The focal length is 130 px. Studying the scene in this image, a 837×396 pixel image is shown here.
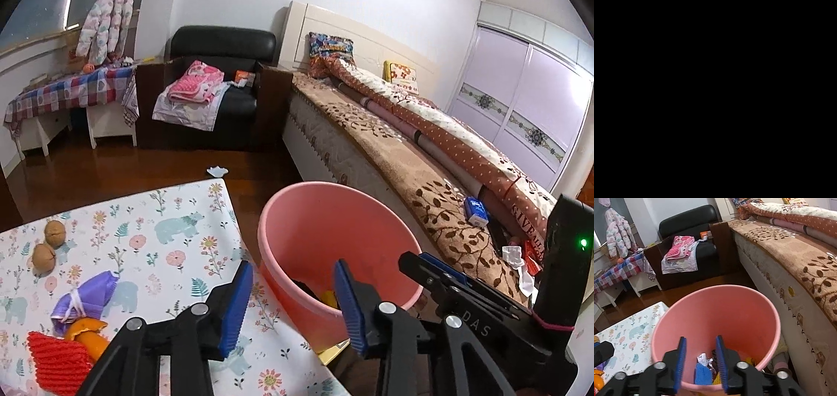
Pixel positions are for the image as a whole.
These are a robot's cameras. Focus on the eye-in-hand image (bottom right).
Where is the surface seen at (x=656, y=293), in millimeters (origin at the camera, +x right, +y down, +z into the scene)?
(-707, -49, 1530)

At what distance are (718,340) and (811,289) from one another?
309 mm

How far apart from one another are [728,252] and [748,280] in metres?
0.344

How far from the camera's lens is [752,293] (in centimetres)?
26.0

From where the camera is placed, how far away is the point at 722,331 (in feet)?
1.166

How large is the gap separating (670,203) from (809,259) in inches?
75.92

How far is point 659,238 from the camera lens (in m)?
1.725

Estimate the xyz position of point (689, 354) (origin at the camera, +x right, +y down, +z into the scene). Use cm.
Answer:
(-6.3, 14.0, 30.3)

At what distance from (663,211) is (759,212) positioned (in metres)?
1.368

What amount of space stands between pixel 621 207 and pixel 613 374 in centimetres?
235.5

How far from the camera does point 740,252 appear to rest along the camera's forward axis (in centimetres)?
118.7

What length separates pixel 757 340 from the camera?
0.301 metres

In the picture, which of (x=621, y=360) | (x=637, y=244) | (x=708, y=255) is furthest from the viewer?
(x=637, y=244)

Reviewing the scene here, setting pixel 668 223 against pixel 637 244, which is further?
pixel 637 244

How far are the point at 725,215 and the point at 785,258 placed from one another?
148.4 centimetres

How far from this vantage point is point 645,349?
24.6cm

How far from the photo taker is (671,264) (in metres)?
1.264

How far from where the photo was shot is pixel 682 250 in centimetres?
121.1

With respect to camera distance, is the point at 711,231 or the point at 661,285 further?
the point at 661,285

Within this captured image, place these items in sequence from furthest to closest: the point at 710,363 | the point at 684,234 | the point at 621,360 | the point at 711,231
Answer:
the point at 684,234 → the point at 711,231 → the point at 710,363 → the point at 621,360

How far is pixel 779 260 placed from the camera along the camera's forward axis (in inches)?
17.61

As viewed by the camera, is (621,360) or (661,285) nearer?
(621,360)

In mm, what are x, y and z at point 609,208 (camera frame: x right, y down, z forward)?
(-1374, -1260, 1089)
